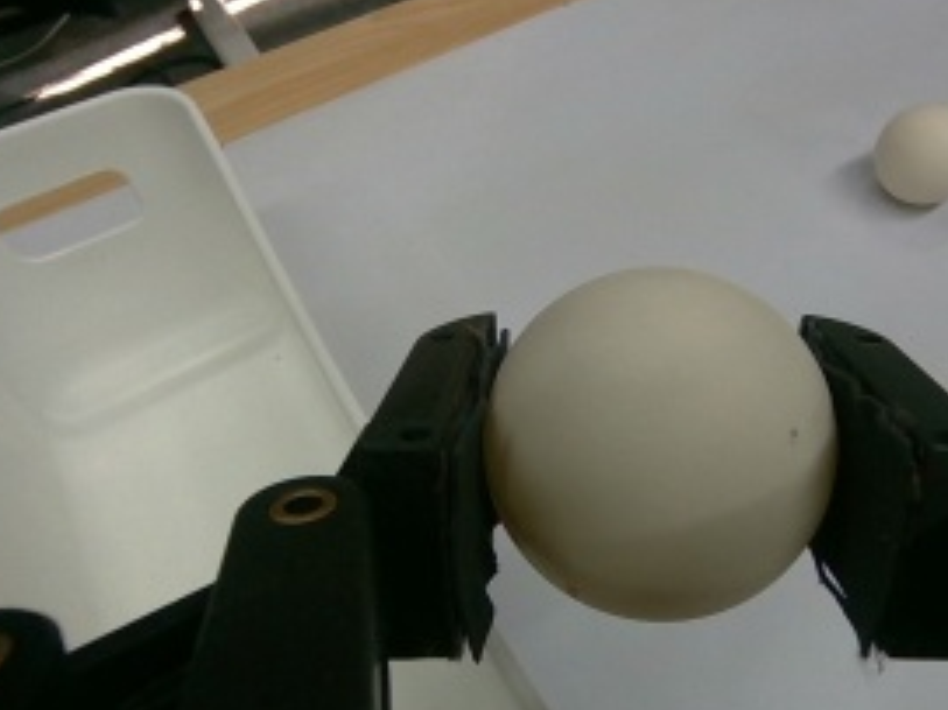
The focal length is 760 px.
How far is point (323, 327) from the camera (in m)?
0.293
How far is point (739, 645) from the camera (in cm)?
21.8
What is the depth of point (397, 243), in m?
0.318
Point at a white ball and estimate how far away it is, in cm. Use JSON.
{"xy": [928, 134], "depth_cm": 29.5}
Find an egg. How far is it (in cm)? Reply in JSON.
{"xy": [662, 449], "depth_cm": 7.9}
